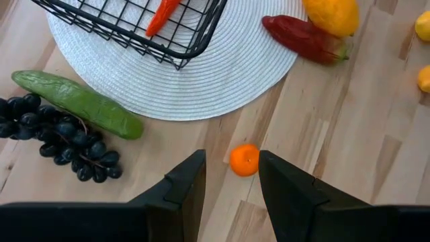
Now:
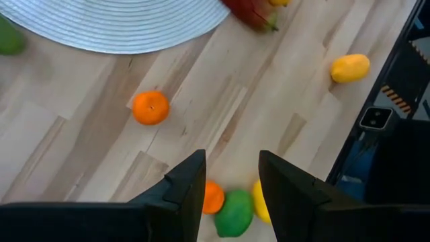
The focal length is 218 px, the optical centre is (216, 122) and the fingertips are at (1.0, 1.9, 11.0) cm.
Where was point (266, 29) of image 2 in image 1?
[336, 62]
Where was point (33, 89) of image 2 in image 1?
[152, 160]
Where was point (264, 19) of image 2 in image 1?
[334, 54]
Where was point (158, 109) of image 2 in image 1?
[254, 161]
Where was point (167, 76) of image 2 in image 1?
[253, 127]
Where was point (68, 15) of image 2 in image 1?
[168, 97]
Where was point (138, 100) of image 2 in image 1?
[235, 155]
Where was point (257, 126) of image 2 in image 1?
[347, 156]
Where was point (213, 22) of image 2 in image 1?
[284, 69]
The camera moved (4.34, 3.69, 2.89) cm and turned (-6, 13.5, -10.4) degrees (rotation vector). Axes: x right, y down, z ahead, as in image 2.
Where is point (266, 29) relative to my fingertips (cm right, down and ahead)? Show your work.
Same point in image 1: (336, 62)
Lens distortion: small
With the camera's turn undone = (336, 62) rotated by (6, -13.5, 10.4) degrees = (288, 61)
Shift in y = 61 − 29 = 32 px
Pixels from centre = 61 − 122 = -61 px
Depth = (focal length × move down − pixels from centre × move ahead) / shift = (218 × 3.69 − (-61) × 2.89) / 32 = (804.42 − (-176.29)) / 32 = 980.71 / 32 = 30.6 cm
Right of the camera = (x − centre x) × depth / focal length = (266 − 216) × 30.6 / 218 = 7.0 cm
Down from the camera = (y − centre y) × depth / focal length = (29 − 122) × 30.6 / 218 = -13.1 cm
Offset = (right, down, depth) − fingertips = (7.0, -13.1, 30.6) − (1.0, 1.9, 11.0) = (6.0, -15.0, 19.6) cm
Between the fingers? no
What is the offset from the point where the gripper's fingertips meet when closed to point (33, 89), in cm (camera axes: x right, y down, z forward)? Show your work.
Same point in image 1: (152, 160)
Lens distortion: small
With the camera's turn undone = (152, 160) rotated by (6, -13.5, 10.4) degrees = (88, 121)
Shift in x = 88 − 33 = 55 px
Pixels from centre = 88 − 216 = -128 px
Depth = (focal length × move right − pixels from centre × move ahead) / shift = (218 × 4.34 − (-128) × 2.89) / 55 = (946.12 − (-369.92)) / 55 = 1316.04 / 55 = 23.9 cm
Right of the camera ≈ -20.3 cm
Down from the camera ≈ -3.8 cm
Offset = (right, down, depth) − fingertips = (-20.3, -3.8, 23.9) − (1.0, 1.9, 11.0) = (-21.3, -5.7, 12.9) cm
Between the fingers? no
